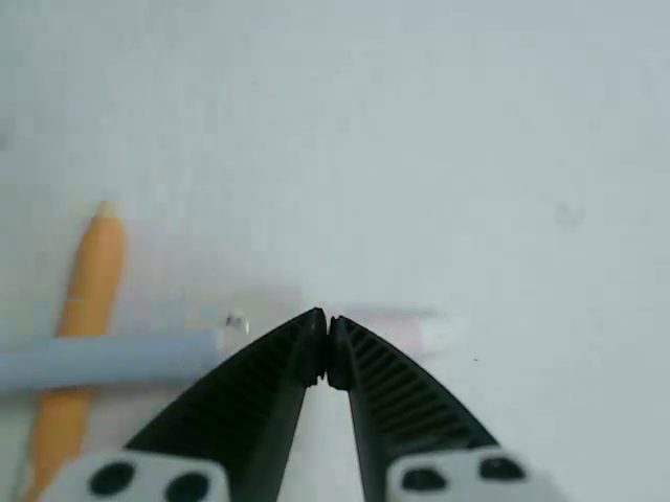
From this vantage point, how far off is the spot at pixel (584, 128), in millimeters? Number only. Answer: 206
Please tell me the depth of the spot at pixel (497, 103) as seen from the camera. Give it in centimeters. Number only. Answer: 19.5
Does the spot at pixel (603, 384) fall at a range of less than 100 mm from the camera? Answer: No.
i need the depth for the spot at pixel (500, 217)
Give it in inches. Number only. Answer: 7.6
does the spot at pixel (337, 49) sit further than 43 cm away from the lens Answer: No.
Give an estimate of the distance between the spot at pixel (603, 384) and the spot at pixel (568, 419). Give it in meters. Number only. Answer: 0.022
